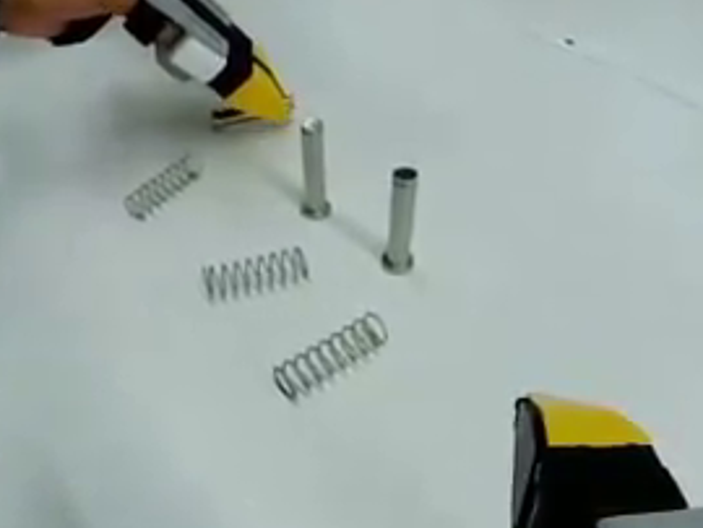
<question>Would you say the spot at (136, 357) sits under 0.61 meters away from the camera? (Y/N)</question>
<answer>Y</answer>
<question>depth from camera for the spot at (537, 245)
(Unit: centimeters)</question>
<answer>30.0</answer>
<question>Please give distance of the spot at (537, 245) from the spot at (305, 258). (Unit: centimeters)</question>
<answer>12.9</answer>
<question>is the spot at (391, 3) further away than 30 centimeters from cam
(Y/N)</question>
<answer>Y</answer>
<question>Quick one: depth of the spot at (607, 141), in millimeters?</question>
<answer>373</answer>
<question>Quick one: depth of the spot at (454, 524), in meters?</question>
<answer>0.195</answer>
